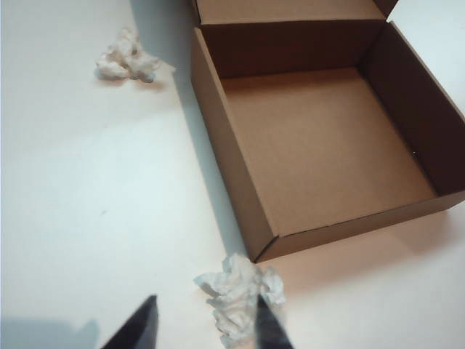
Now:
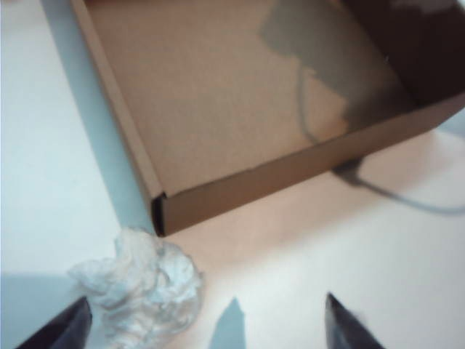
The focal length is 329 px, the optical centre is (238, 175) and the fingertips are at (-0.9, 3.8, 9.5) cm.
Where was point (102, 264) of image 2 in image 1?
[219, 276]
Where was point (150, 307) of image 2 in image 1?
[251, 307]
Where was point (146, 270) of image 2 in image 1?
[250, 283]
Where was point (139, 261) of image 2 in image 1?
[245, 276]
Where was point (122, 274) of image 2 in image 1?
[234, 283]
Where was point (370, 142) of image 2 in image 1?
[402, 215]
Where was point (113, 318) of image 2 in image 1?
[227, 312]
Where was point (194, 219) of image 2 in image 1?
[278, 254]
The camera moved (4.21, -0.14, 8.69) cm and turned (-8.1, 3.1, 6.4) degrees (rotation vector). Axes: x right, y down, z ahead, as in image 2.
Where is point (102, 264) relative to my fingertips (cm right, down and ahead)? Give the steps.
Same point in image 1: (219, 276)
Lens distortion: small
Without the rotation = (219, 276) rotated by (8.1, -3.1, -6.4) degrees = (211, 230)
Parallax in x = 211 - 102 = 109 px
Pixels from centre = 211 - 238 = -27 px
Depth = (focal length × move right - pixels from centre × move ahead) / parallax = (329 × 4.21 - (-27) × 8.69) / 109 = (1385.09 - (-234.63)) / 109 = 1619.72 / 109 = 14.9 cm
Right of the camera = (x - centre x) × depth / focal length = (102 - 238) × 14.9 / 329 = -6.2 cm
Down from the camera = (y - centre y) × depth / focal length = (264 - 175) × 14.9 / 329 = 4.0 cm
Offset = (right, down, depth) - fingertips = (-6.2, 4.0, 14.9) - (-0.9, 3.8, 9.5) = (-5.3, 0.2, 5.4) cm
Between the fingers? no
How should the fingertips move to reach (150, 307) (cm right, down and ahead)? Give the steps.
Same point in image 1: (251, 307)
Lens distortion: small
Without the rotation = (251, 307) rotated by (8.1, -3.1, -6.4) degrees = (244, 254)
Parallax in x = 244 - 150 = 94 px
Pixels from centre = 244 - 238 = 6 px
Depth = (focal length × move right - pixels from centre × move ahead) / parallax = (329 × 4.21 - 6 × 8.69) / 94 = (1385.09 - 52.14) / 94 = 1332.95 / 94 = 14.2 cm
Right of the camera = (x - centre x) × depth / focal length = (150 - 238) × 14.2 / 329 = -3.8 cm
Down from the camera = (y - centre y) × depth / focal length = (307 - 175) × 14.2 / 329 = 5.7 cm
Offset = (right, down, depth) - fingertips = (-3.8, 5.7, 14.2) - (-0.9, 3.8, 9.5) = (-2.9, 1.9, 4.7) cm
Between the fingers? no
